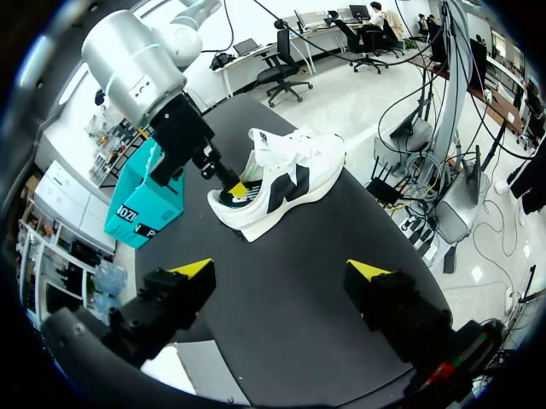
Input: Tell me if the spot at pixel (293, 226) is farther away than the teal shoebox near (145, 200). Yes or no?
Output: no
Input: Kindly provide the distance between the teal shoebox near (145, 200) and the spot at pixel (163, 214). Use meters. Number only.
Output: 0.075
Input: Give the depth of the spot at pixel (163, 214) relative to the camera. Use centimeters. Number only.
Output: 45.0
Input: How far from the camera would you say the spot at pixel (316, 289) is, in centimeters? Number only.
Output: 26.2
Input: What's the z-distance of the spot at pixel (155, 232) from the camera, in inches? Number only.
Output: 18.9
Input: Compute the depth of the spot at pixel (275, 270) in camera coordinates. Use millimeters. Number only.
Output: 304
